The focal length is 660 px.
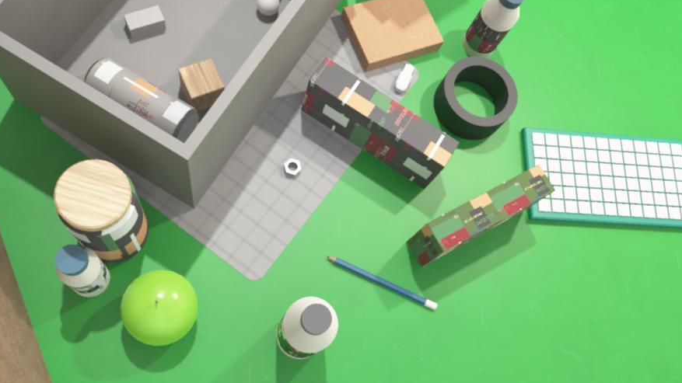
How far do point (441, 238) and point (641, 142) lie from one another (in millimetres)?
376

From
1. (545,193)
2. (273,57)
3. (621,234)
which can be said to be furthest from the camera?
(621,234)

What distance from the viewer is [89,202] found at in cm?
63.9

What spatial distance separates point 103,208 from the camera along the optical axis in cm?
63.9

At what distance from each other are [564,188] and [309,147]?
346 millimetres

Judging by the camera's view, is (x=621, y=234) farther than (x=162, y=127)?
Yes

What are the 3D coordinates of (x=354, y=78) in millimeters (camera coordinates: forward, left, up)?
(807, -16, 138)

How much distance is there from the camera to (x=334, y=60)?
35.71 inches

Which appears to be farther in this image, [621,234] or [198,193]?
[621,234]

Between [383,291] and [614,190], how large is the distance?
0.354 m

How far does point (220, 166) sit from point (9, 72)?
9.90 inches

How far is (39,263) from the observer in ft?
2.495

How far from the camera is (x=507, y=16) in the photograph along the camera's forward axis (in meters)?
0.857

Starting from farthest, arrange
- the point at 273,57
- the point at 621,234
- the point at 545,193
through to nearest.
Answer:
1. the point at 621,234
2. the point at 545,193
3. the point at 273,57

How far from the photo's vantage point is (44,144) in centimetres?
80.4

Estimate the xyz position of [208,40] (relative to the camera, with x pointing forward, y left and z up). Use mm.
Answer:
(880, 176, 200)

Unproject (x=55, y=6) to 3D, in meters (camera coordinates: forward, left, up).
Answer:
(0.761, 0.327, 0.212)

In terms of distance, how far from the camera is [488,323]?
2.723ft

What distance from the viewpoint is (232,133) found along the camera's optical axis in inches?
30.21

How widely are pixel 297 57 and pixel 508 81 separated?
285 millimetres

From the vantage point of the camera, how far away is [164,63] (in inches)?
33.84

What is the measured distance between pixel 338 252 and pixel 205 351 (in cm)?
19.8

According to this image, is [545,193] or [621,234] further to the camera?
[621,234]
